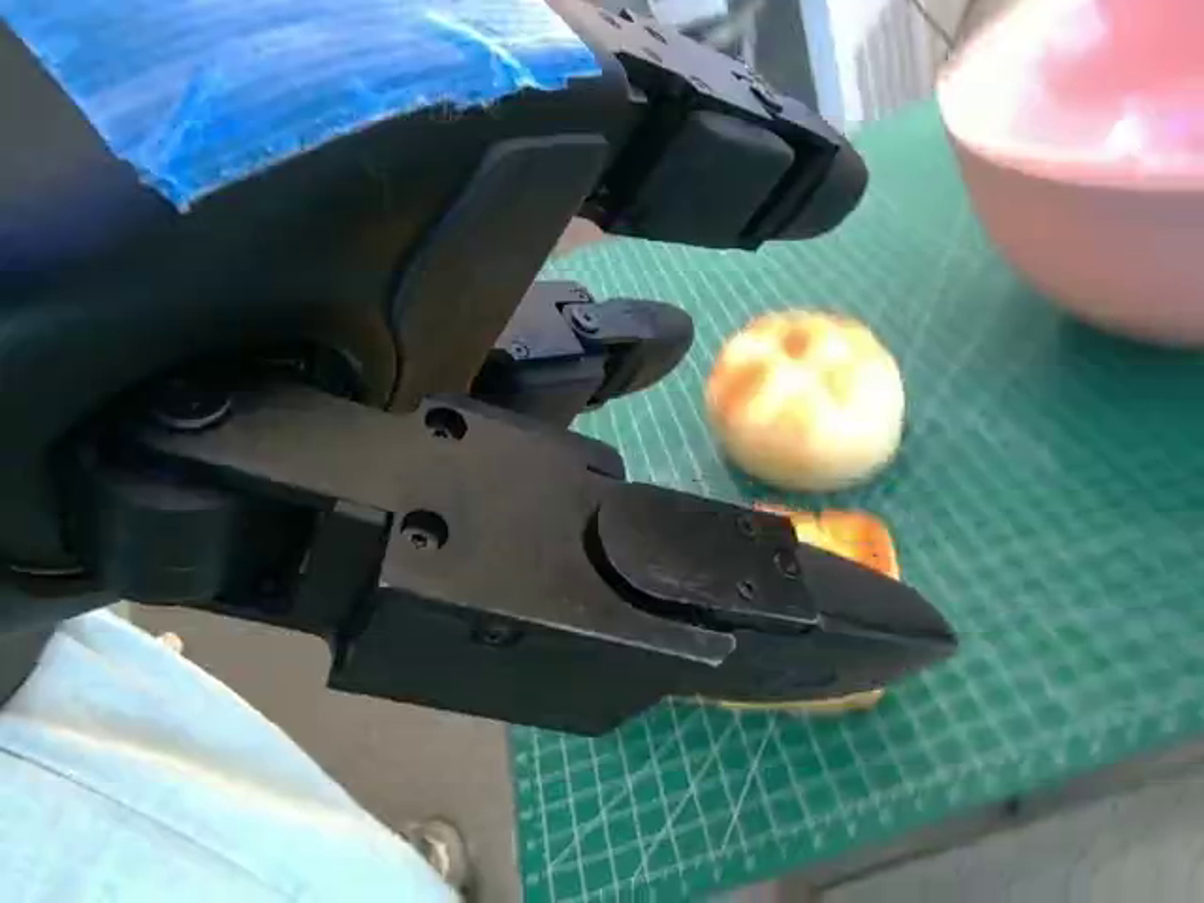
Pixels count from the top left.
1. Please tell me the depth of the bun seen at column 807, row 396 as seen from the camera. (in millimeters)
It's about 281 mm away.
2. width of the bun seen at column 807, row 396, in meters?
I'd put it at 0.078 m.
